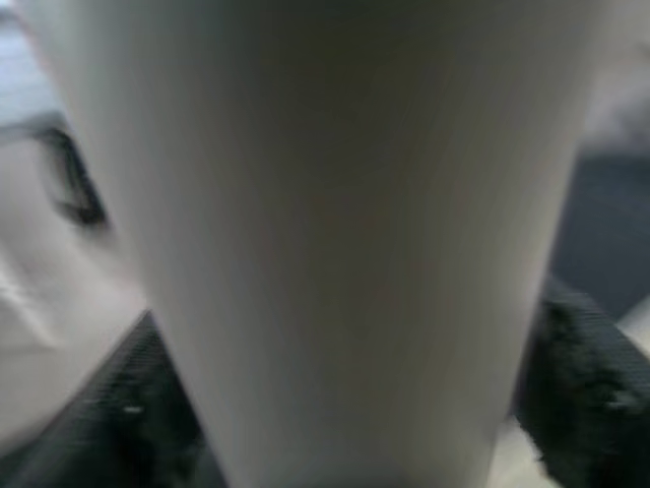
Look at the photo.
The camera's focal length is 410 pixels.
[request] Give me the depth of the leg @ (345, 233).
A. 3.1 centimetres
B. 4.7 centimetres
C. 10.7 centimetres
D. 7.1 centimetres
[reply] B. 4.7 centimetres
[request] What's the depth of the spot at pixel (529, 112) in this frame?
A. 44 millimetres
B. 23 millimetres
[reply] A. 44 millimetres
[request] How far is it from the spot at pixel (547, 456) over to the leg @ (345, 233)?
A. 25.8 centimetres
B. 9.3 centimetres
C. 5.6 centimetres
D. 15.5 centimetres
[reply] C. 5.6 centimetres
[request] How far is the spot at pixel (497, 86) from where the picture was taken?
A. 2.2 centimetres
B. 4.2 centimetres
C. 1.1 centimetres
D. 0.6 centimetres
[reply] B. 4.2 centimetres
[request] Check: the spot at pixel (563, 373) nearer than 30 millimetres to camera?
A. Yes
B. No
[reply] B. No
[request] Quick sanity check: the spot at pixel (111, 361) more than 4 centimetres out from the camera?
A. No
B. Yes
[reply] B. Yes
